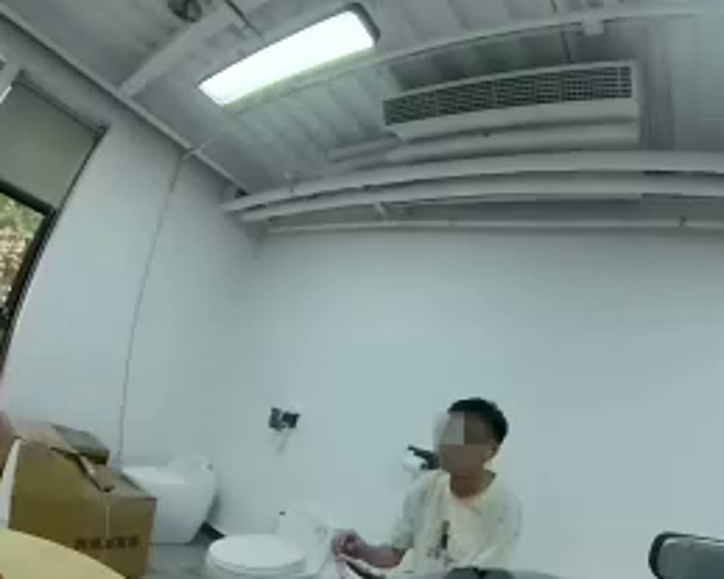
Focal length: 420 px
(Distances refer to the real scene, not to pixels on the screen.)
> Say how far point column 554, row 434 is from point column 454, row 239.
I get 1.41 m.
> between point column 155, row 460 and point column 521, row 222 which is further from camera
Point column 155, row 460, I'd say.
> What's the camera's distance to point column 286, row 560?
Looks like 1.74 m.
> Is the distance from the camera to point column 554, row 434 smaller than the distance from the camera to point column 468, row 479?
nope
